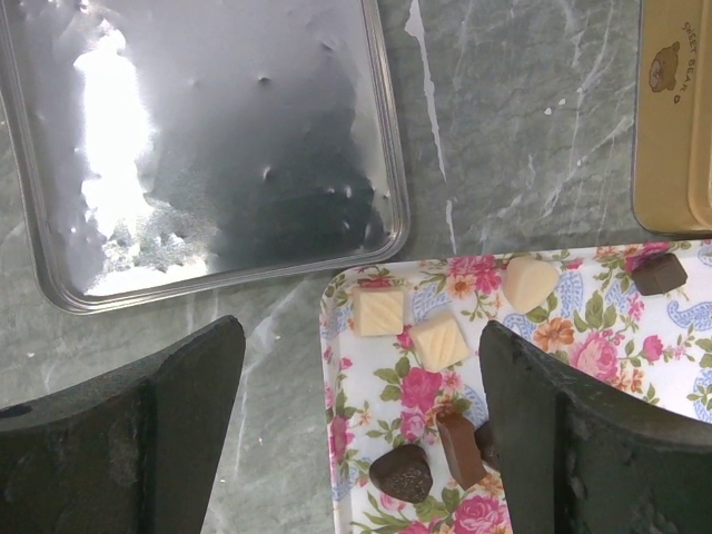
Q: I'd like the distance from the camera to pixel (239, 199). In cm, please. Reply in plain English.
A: Pixel (239, 199) has a depth from the camera of 25.6 cm.
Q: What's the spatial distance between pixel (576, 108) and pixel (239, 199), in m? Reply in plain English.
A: The distance from pixel (576, 108) to pixel (239, 199) is 0.202 m.
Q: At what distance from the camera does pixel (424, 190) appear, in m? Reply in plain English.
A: The depth of pixel (424, 190) is 0.270 m.
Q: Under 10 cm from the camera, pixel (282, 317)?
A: No.
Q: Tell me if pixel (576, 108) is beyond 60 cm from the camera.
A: No.
